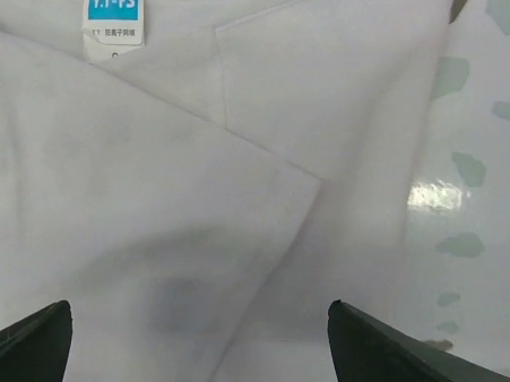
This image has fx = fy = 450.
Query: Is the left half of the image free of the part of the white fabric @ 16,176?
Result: no
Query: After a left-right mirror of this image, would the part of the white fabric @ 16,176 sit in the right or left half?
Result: right
